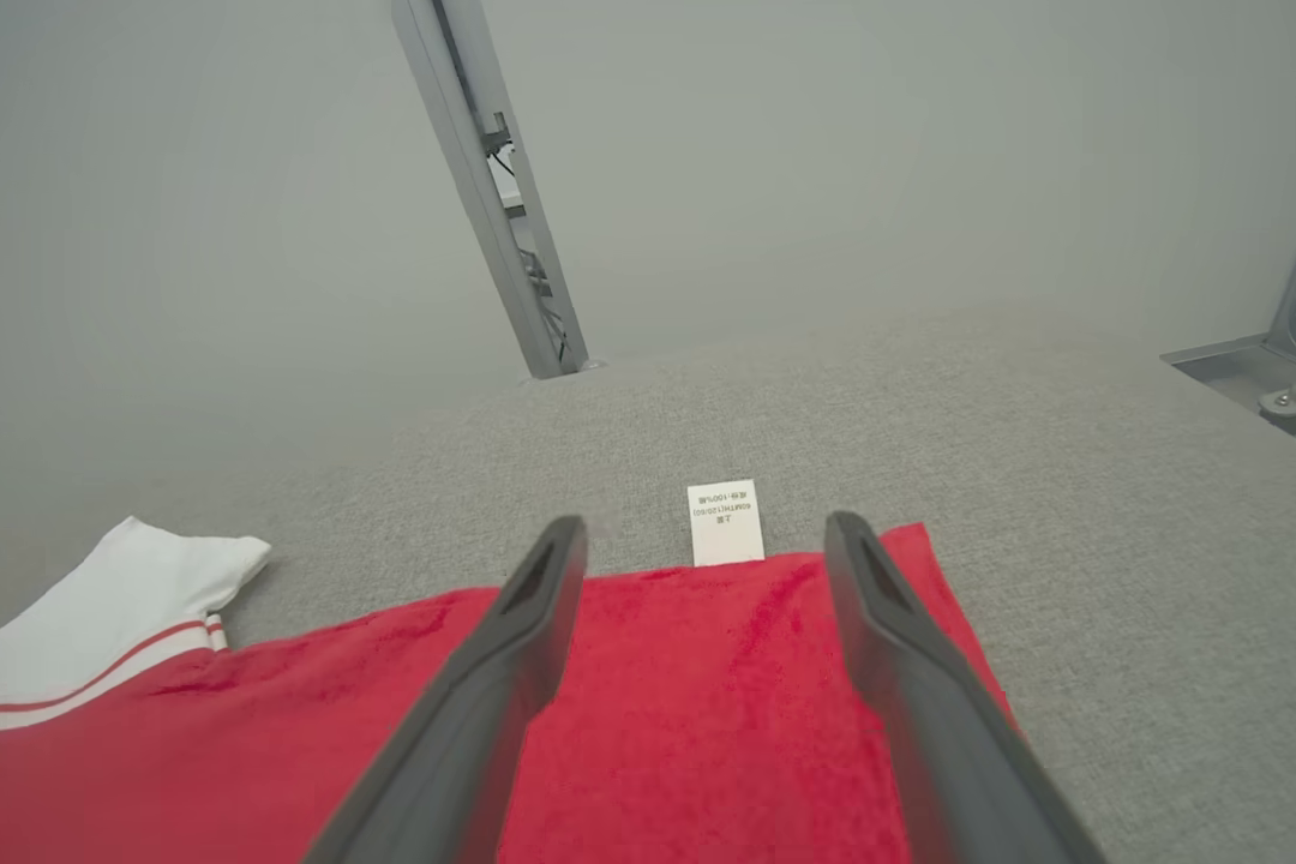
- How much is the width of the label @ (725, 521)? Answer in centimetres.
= 2.4
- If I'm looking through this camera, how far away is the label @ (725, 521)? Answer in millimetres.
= 206
